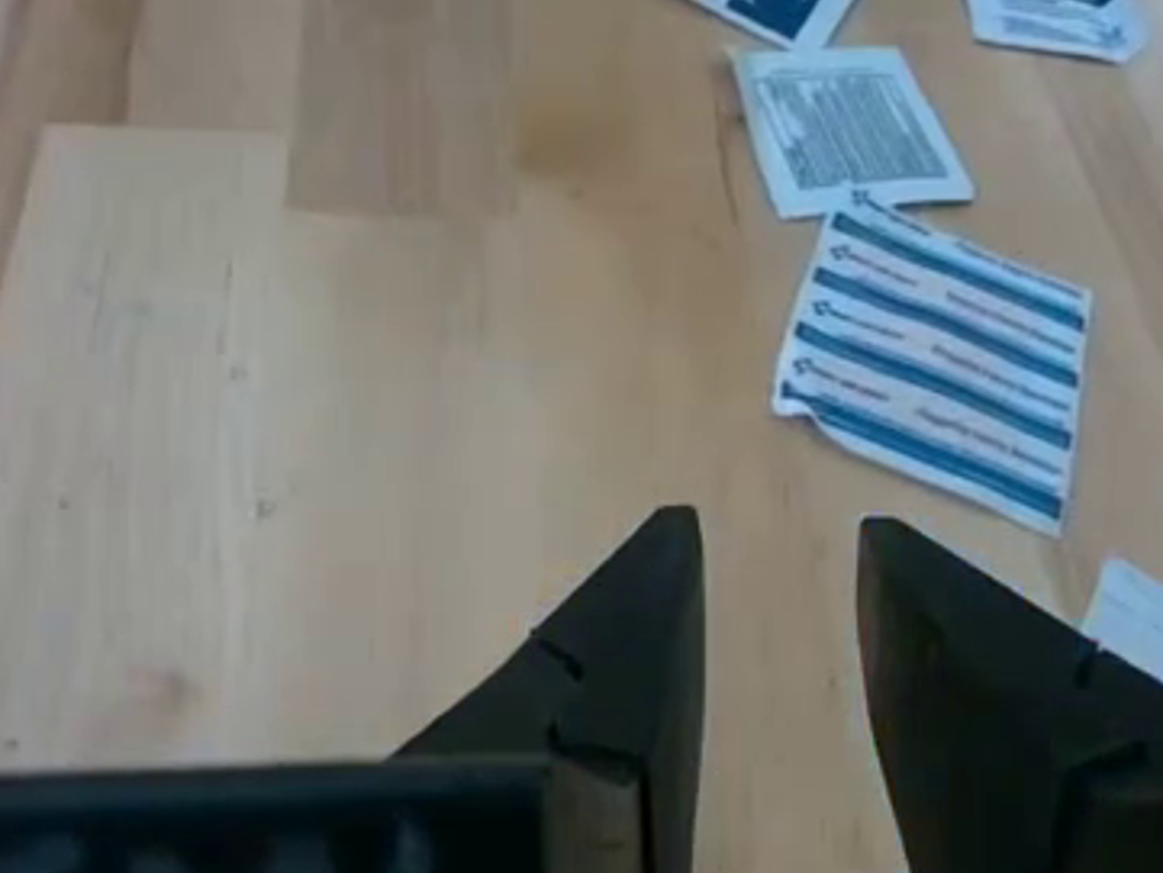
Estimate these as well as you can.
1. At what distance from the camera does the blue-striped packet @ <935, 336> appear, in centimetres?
I'd estimate 21.1 cm.
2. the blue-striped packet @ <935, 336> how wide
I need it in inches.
My estimate is 2.4 in.
